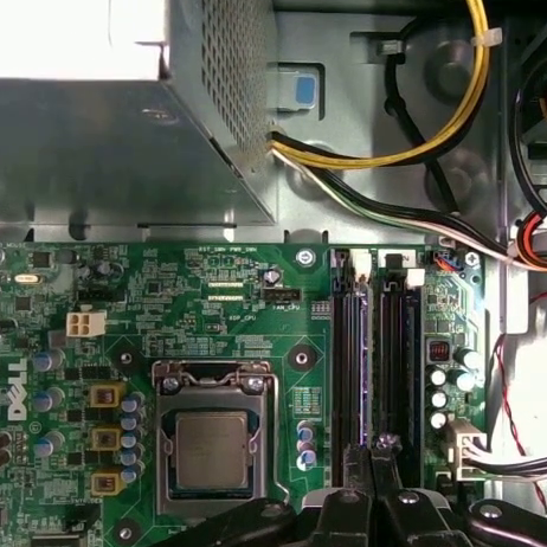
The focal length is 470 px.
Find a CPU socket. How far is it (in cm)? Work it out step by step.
Pixel: (218, 450)
Edges: (156, 439), (266, 439)
Size in the image = 266 − 156 = 110 px
Actual size ≈ 4.6 cm
Distance from the camera = focal length × actual size ÷ size in the image = 470 × 4.6 ÷ 110 = 19.7 cm
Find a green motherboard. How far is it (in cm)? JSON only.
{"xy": [236, 315], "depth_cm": 20.3}
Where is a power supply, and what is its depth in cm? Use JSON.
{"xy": [94, 126], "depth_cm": 8.0}
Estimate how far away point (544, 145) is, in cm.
21.2
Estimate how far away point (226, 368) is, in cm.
20.1
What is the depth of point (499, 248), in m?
0.197
